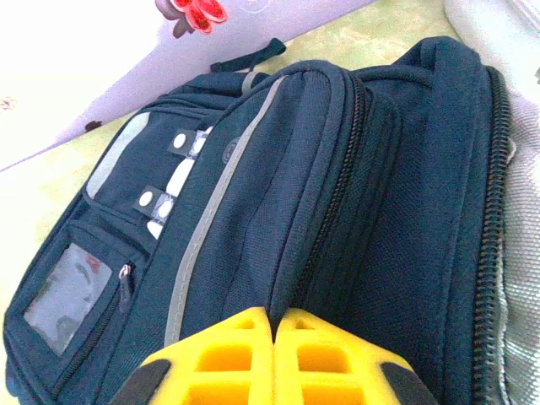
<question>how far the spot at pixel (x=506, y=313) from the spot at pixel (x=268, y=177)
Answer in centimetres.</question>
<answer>Estimated: 8.2 cm.</answer>
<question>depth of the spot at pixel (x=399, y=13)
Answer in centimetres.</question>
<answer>Around 46.8 cm.</answer>
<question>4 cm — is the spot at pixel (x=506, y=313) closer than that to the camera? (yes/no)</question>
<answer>no</answer>
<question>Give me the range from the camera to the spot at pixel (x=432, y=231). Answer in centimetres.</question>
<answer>Close to 9.5 cm.</answer>
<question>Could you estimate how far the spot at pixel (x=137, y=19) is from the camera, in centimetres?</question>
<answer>I'd estimate 37.7 cm.</answer>
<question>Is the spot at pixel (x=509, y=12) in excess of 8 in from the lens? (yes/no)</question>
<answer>yes</answer>
